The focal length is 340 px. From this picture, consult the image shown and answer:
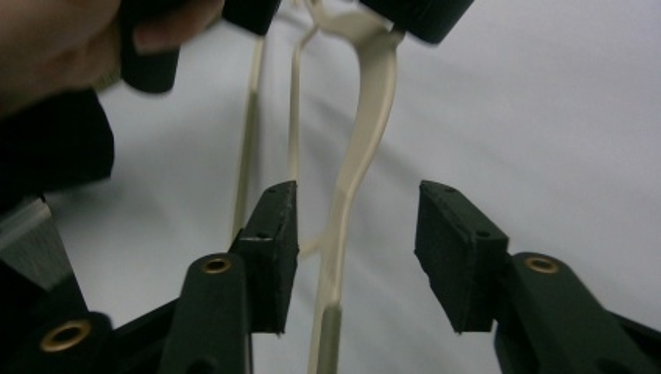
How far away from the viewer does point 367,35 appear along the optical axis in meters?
0.15

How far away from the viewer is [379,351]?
14.9 cm

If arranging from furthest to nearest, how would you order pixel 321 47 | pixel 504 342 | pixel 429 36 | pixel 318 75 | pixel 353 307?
pixel 321 47 > pixel 318 75 > pixel 353 307 > pixel 429 36 > pixel 504 342

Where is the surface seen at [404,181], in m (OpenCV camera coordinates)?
(0.044, -0.003, 0.198)

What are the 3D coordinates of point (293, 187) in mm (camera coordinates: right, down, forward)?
(-12, 0, 110)

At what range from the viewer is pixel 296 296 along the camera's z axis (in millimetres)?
169

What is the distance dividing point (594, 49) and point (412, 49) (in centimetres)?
12.4

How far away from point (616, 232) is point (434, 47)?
176 millimetres

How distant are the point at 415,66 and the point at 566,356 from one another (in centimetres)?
23.9

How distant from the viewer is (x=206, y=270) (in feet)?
0.22

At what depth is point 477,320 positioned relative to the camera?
7.5 cm

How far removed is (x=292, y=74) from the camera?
0.906ft

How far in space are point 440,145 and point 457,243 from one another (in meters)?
0.14

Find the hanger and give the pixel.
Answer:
(367, 141)

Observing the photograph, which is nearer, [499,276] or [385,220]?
[499,276]

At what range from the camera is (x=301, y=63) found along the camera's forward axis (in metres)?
0.28

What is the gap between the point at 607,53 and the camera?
0.23 m

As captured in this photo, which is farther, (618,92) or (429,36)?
(618,92)
